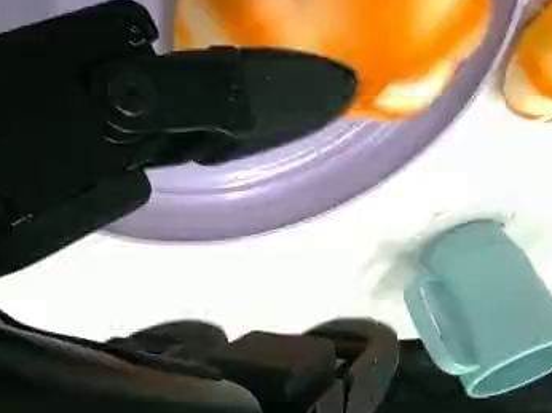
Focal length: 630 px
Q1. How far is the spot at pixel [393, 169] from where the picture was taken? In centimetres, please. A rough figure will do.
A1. 29 cm

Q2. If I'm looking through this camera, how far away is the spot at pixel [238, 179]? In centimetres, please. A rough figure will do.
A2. 28 cm

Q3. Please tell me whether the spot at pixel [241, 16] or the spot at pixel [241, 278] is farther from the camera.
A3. the spot at pixel [241, 278]

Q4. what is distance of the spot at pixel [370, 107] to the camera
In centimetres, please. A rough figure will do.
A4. 21 cm

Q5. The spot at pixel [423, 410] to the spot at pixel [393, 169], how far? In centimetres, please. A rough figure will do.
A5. 61 cm

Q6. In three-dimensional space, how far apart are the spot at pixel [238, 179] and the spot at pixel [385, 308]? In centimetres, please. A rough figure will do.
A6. 23 cm

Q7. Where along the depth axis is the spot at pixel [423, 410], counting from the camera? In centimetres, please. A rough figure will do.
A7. 80 cm

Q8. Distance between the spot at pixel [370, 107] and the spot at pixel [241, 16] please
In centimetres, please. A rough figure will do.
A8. 5 cm

